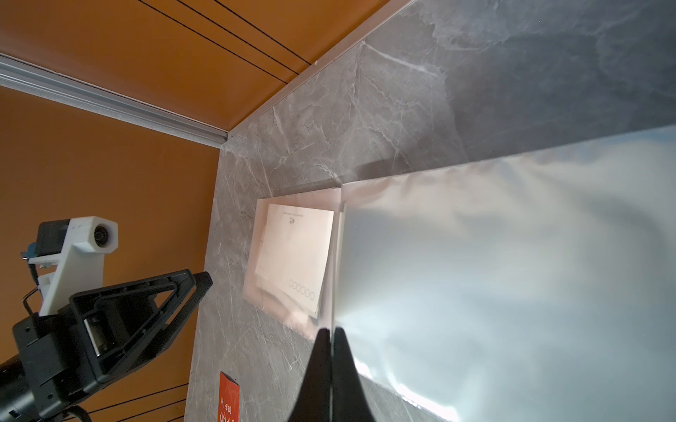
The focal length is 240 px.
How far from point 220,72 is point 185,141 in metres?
0.28

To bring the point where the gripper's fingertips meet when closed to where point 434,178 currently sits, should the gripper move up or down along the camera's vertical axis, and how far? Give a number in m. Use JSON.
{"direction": "up", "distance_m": 0.068}

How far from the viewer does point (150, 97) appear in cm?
52.6

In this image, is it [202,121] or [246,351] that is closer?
[246,351]

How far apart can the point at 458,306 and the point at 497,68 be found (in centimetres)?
14.8

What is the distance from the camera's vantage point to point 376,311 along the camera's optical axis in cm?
17.9

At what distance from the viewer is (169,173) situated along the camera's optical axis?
0.60 m

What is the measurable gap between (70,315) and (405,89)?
318mm

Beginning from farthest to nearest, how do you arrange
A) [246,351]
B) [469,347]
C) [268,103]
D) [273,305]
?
[268,103] > [246,351] > [273,305] > [469,347]

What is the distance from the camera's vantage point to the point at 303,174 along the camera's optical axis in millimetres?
318

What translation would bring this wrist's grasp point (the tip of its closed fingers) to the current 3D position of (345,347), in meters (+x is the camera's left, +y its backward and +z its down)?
(-0.004, 0.014, -0.005)

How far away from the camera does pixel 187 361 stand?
2.007ft

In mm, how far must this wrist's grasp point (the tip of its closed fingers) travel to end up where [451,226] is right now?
101

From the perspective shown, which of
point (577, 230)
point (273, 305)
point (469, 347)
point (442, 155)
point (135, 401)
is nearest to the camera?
point (577, 230)

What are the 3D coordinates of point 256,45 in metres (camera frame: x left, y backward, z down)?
(0.112, -0.357, -0.227)

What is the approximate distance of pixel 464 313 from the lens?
0.14 m

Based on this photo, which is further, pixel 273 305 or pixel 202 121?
pixel 202 121

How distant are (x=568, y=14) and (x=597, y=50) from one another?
29 mm

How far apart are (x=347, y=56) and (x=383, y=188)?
183 millimetres

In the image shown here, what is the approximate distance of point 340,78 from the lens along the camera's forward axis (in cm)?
28.7

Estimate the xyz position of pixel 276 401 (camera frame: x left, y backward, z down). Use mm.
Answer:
(67, -294, 226)

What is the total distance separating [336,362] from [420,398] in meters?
0.11

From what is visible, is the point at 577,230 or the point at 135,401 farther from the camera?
the point at 135,401

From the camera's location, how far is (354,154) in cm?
25.1

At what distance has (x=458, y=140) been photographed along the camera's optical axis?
0.17 metres

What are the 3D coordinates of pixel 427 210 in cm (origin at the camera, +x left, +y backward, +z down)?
(-6.6, -16.2, 0.3)

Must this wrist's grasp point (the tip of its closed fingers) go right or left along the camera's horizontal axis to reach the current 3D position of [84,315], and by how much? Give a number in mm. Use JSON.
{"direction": "left", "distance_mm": 184}
